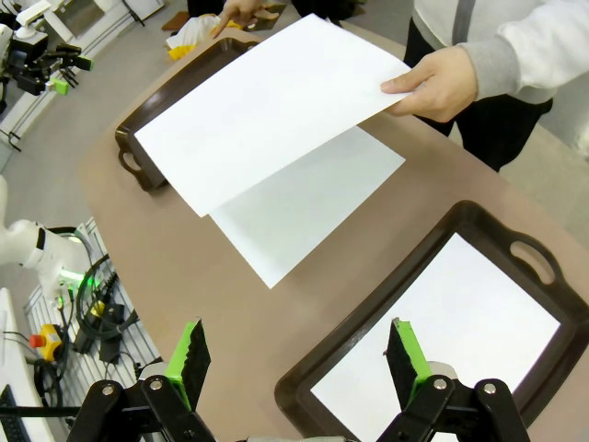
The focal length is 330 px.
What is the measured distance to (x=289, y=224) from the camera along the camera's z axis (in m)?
0.523

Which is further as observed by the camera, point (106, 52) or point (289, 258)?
point (106, 52)

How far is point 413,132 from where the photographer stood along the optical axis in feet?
1.721

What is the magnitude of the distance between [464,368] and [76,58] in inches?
31.86

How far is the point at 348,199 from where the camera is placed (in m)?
0.511

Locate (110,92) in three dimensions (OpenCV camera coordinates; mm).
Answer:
(-1647, -1226, 2437)

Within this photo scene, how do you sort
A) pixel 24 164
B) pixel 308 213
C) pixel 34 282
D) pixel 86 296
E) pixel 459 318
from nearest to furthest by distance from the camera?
1. pixel 459 318
2. pixel 308 213
3. pixel 86 296
4. pixel 34 282
5. pixel 24 164

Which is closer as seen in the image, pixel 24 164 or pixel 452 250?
pixel 452 250

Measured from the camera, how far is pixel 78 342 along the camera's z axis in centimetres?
69.5

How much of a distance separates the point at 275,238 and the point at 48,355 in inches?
29.45

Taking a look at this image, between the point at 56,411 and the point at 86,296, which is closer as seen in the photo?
the point at 56,411

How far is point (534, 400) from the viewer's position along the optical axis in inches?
12.38

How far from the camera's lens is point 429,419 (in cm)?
7.4

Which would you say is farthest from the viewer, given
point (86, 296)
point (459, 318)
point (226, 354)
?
point (86, 296)

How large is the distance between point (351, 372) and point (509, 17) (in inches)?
22.29

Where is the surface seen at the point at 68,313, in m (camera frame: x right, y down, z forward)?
(-0.611, 0.221, 0.720)

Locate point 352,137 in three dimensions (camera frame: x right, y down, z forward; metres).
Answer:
(0.097, -0.161, 0.552)

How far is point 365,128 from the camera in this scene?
553 millimetres

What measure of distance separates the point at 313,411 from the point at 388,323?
0.514ft

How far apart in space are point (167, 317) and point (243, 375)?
169mm

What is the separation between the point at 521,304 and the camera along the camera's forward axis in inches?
14.73

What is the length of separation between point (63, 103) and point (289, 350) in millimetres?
3746

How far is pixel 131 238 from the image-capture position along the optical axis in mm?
609
